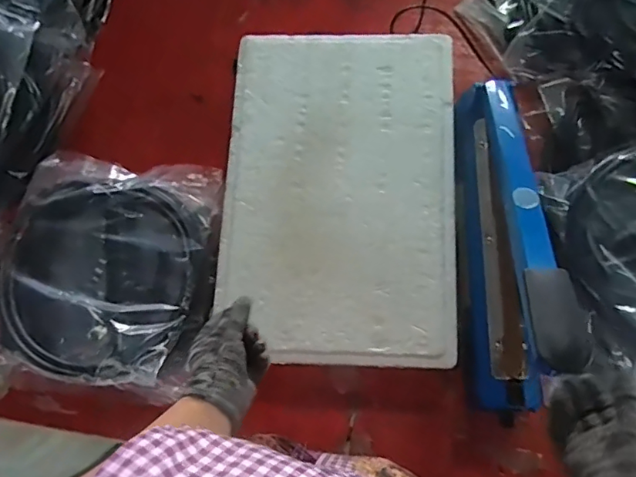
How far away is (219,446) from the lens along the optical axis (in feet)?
0.89

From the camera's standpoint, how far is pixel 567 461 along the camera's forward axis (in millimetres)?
443

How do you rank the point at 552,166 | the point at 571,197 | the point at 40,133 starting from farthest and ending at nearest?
the point at 40,133 → the point at 552,166 → the point at 571,197

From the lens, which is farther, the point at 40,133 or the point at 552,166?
the point at 40,133

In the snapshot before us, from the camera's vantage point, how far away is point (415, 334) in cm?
56.6

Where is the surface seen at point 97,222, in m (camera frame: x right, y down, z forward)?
(-0.276, -0.020, 0.649)

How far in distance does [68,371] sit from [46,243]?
16.6 centimetres

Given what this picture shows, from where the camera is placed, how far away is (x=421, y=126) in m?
0.63

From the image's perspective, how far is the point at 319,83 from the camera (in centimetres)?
65.7

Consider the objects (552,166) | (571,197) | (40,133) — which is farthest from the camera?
(40,133)

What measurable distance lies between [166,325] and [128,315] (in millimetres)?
46

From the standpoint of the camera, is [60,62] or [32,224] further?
[60,62]

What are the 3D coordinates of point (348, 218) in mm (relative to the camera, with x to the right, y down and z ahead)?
(37, -24, 607)

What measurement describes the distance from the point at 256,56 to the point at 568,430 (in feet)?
1.90

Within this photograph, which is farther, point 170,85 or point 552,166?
point 170,85

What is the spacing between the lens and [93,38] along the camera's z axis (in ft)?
2.57

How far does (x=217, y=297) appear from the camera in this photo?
1.985 feet

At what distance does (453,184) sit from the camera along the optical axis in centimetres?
60.9

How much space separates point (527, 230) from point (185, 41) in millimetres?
594

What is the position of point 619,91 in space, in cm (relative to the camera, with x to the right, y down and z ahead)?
(38.0, -18.6, 61.3)

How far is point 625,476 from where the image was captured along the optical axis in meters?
0.40

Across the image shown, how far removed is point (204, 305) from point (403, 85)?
0.38 meters

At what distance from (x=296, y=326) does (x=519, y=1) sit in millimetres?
554
